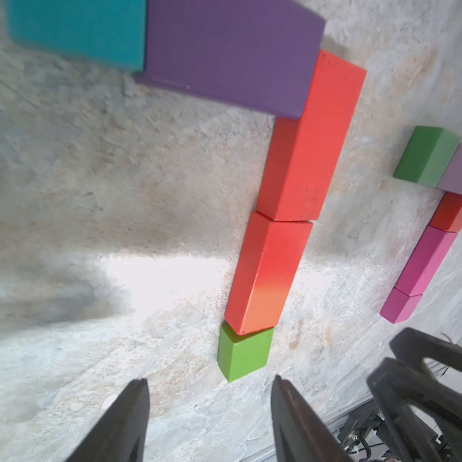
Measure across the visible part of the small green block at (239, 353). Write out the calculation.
Actual size: about 3.1 cm
Edges: (217, 350), (268, 357)
Apparent size = sqrt((268 - 217)^2 + (357 - 350)^2) = 51 px
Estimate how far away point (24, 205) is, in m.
0.077
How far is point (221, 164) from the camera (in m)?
0.104
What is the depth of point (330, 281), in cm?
18.1
